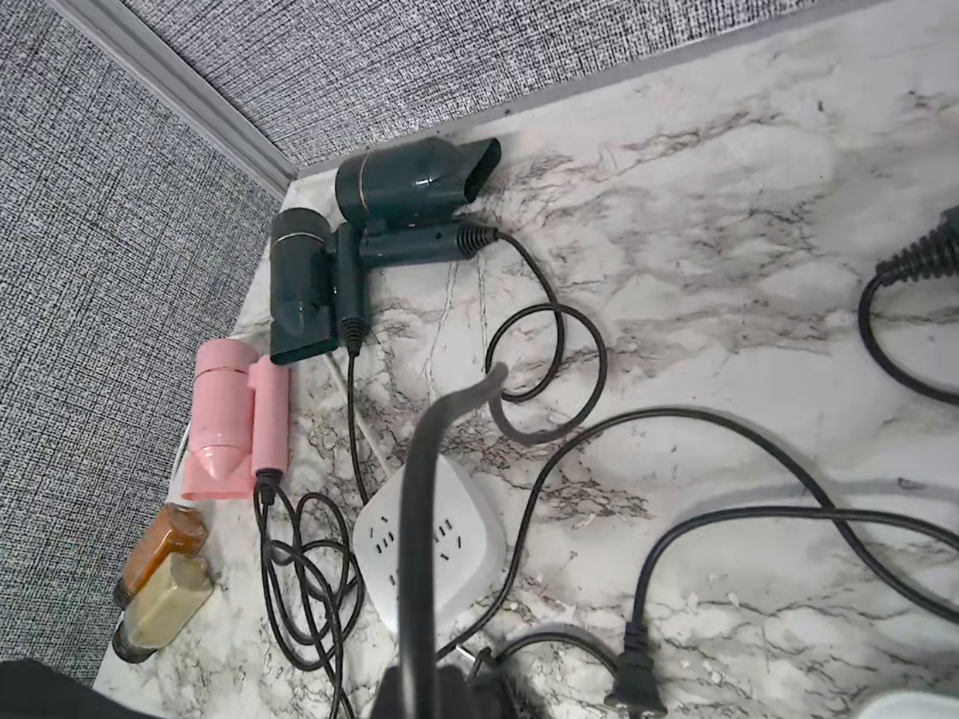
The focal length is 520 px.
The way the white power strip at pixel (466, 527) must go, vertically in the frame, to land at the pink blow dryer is up.
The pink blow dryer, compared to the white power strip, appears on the left side in the image.
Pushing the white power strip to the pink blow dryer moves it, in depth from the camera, farther
